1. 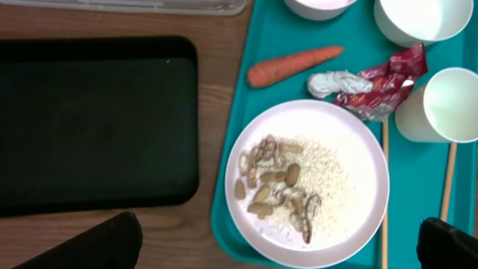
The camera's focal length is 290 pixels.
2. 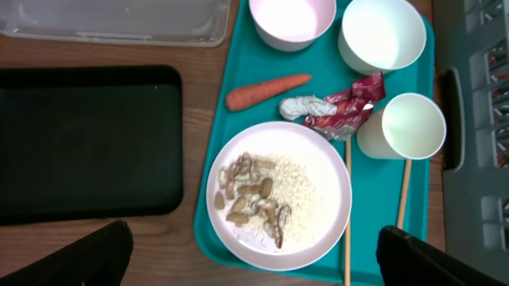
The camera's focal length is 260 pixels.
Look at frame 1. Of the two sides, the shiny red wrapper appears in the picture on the right.
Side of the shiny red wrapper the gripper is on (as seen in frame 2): left
